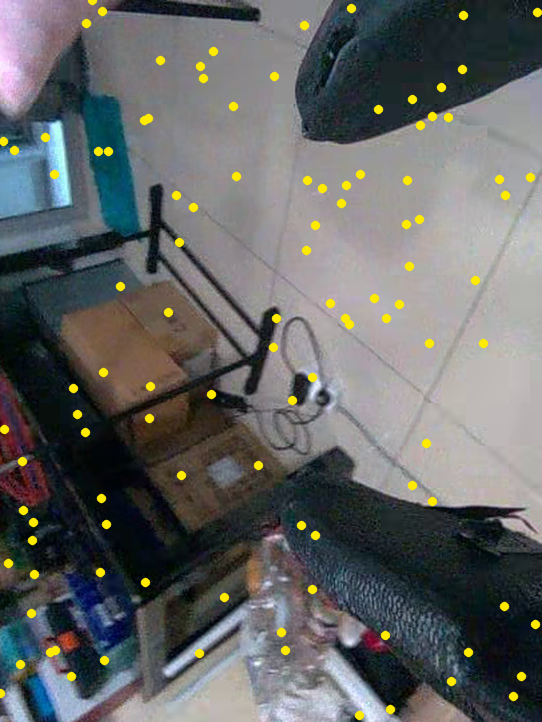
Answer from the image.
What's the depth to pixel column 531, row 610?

Around 6.2cm

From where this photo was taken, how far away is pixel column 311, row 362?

Around 149.0cm

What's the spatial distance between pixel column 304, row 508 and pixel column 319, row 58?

Around 7.0cm

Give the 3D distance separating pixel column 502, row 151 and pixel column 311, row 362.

Around 73.5cm

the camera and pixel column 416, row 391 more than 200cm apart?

No

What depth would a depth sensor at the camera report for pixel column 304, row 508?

Around 8.6cm

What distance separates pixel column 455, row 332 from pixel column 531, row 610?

Around 109.8cm

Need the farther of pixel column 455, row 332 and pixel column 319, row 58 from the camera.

Pixel column 455, row 332

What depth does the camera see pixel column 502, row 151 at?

Around 91.3cm

